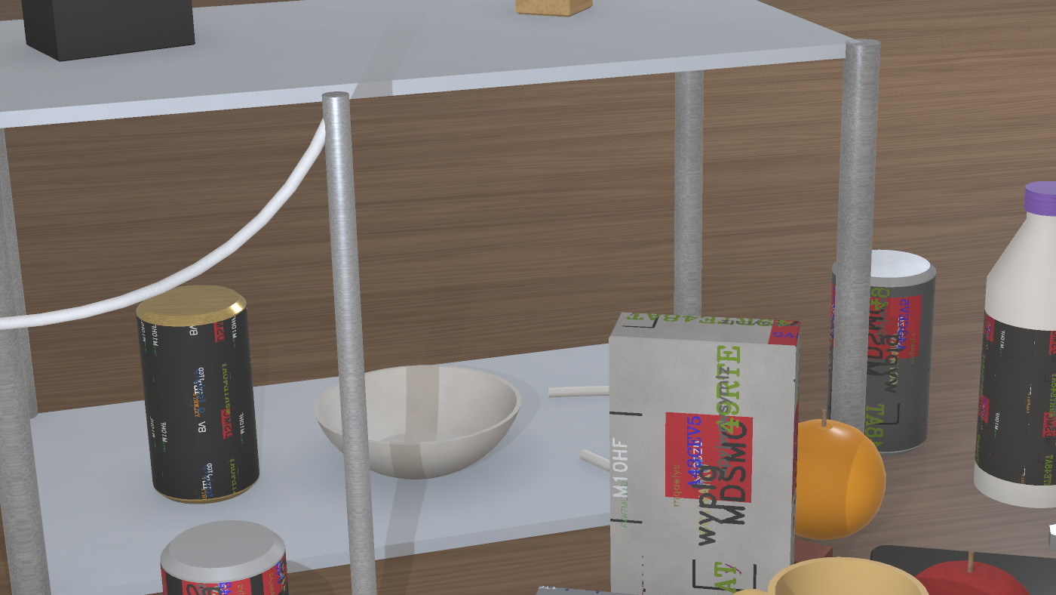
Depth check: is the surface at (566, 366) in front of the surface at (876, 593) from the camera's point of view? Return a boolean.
false
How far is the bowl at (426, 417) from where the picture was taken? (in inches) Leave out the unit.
46.8
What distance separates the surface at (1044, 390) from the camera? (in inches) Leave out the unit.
41.7
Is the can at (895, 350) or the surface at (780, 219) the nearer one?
can at (895, 350)
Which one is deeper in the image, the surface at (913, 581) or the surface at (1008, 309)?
surface at (1008, 309)
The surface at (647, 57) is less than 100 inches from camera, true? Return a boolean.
true
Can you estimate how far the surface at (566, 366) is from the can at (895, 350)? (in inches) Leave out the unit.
10.5
